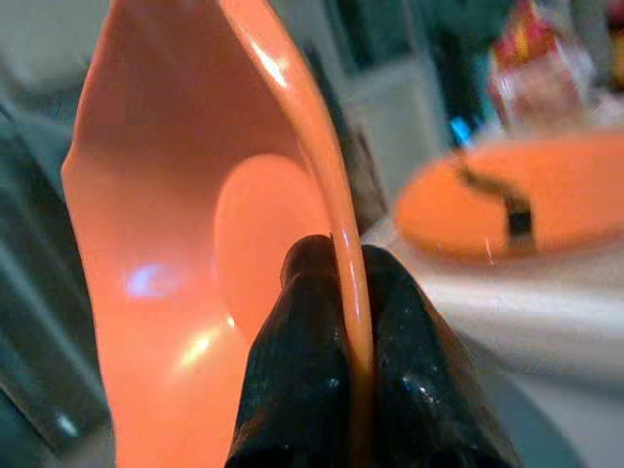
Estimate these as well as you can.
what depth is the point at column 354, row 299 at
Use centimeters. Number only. 6.1
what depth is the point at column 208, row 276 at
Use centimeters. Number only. 19.0
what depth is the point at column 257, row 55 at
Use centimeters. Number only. 6.4
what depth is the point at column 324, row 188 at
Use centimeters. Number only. 6.3
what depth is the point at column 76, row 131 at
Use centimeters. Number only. 17.0
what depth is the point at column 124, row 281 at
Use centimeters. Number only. 19.6
